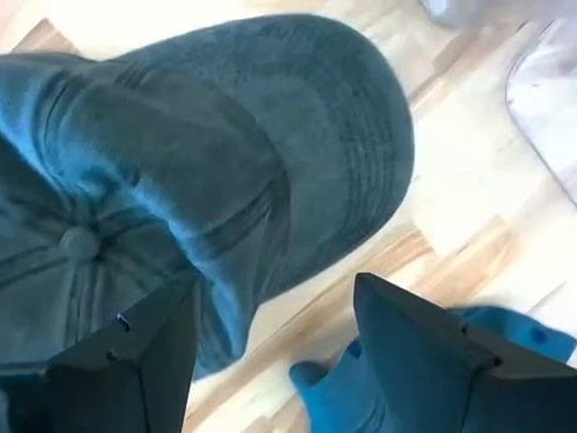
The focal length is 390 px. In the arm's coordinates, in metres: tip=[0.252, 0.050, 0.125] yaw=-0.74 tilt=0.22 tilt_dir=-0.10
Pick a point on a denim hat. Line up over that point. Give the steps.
Denim hat: at (73, 176)
Where the gripper would land: (249, 240)
Gap right in the image ~ -0.065 m
Gap up in the image ~ 0.028 m
Image right, in the arm's axes = (cos(yaw), sin(yaw)) = (cos(-0.74), sin(-0.74)) = (0.738, -0.674)
Image up, in the arm's axes = (-sin(yaw), cos(yaw)) = (0.674, 0.738)
Move = gap right * image right + gap up * image up = -0.065 * (0.738, -0.674) + 0.028 * (0.674, 0.738) = (-0.029, 0.064) m
Target = tip + move = (0.252, 0.050) + (-0.029, 0.064) = (0.223, 0.114) m
Distance to move = sqrt((-0.029)**2 + 0.064**2) = 0.070 m
Lined up before moving (within 0.02 m)? 0.070 >= 0.02, so no
